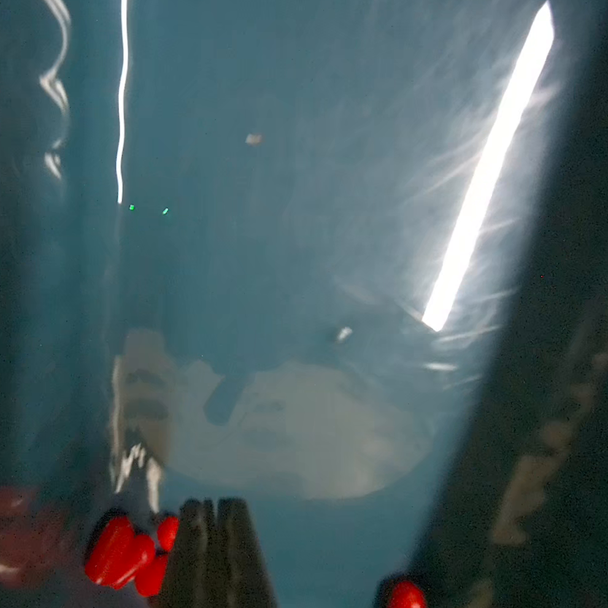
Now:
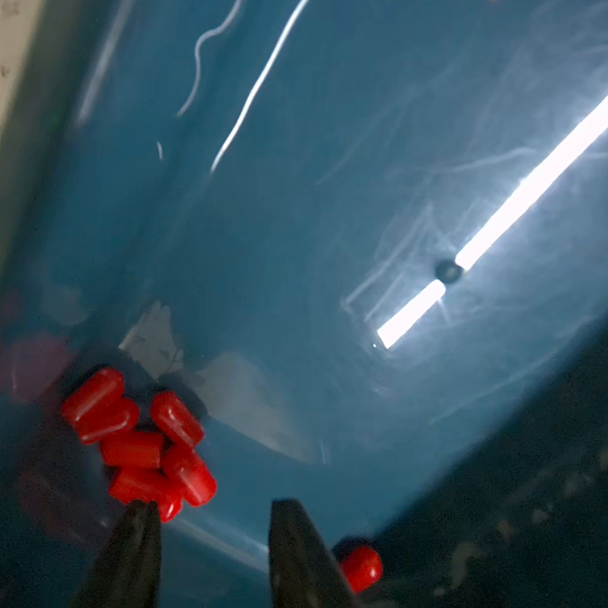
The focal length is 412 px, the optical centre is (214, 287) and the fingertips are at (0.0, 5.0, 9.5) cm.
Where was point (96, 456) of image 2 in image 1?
[136, 589]
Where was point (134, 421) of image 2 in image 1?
[152, 552]
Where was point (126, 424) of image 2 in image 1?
[146, 557]
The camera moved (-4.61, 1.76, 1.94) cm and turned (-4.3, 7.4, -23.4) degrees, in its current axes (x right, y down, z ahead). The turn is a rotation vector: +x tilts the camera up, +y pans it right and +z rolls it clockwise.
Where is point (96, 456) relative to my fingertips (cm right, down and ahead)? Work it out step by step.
Same point in image 1: (136, 589)
Lens distortion: small
With the camera's turn undone = (136, 589) rotated by (4.3, -7.4, 23.4) degrees = (-24, 493)
Disparity in x = -24 - 96 = -120 px
Pixels from centre = -24 - 214 = -238 px
Depth = (focal length * move right - pixels from centre * move ahead) / disparity = (412 * (-4.61) - (-238) * 1.94) / (-120) = (-1899.32 - (-461.72)) / (-120) = -1437.6 / (-120) = 12.0 cm
Right of the camera ≈ -3.4 cm
Down from the camera ≈ 4.6 cm
Offset = (right, down, depth) - fingertips = (-3.4, 4.6, 12.0) - (0.0, 5.0, 9.5) = (-3.4, -0.4, 2.5) cm
Would closing now pinch that exact spot? no
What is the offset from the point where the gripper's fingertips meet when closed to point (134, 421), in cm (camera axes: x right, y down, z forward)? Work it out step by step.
Same point in image 1: (152, 552)
Lens distortion: small
With the camera's turn undone = (152, 552) rotated by (4.3, -7.4, 23.4) degrees = (6, 465)
Disparity in x = 6 - 134 = -128 px
Pixels from centre = 6 - 214 = -208 px
Depth = (focal length * move right - pixels from centre * move ahead) / disparity = (412 * (-4.61) - (-208) * 1.94) / (-128) = (-1899.32 - (-403.52)) / (-128) = -1495.8 / (-128) = 11.7 cm
Right of the camera ≈ -2.3 cm
Down from the camera ≈ 3.6 cm
Offset = (right, down, depth) - fingertips = (-2.3, 3.6, 11.7) - (0.0, 5.0, 9.5) = (-2.3, -1.4, 2.2) cm
Would closing now pinch that exact spot? no
